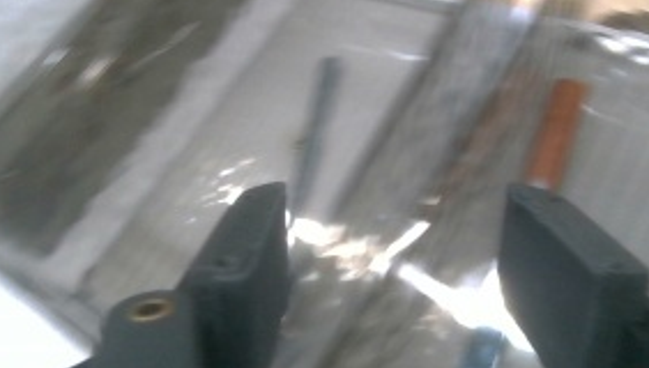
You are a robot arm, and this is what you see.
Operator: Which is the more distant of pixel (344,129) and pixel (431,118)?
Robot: pixel (344,129)
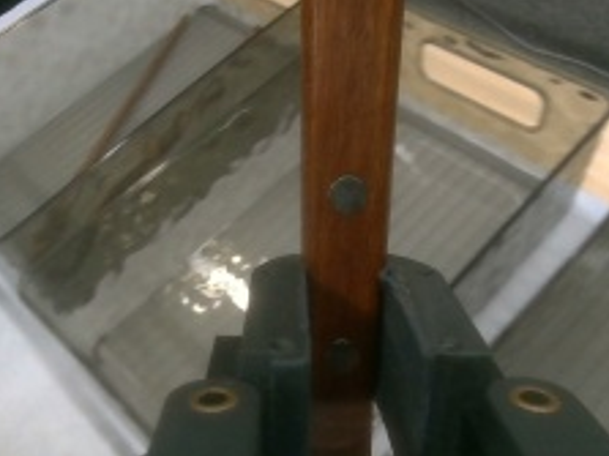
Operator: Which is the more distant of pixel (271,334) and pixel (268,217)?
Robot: pixel (268,217)
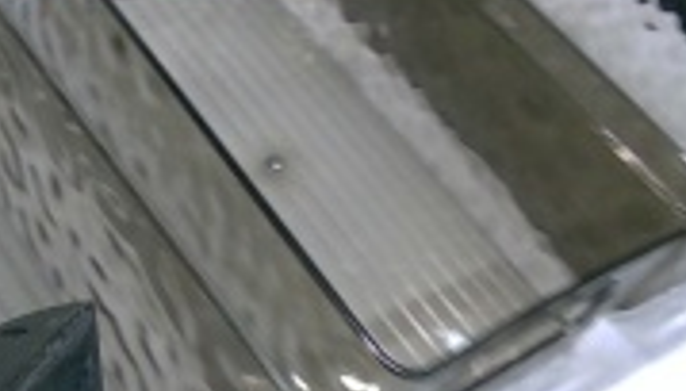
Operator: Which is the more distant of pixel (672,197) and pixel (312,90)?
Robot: pixel (312,90)
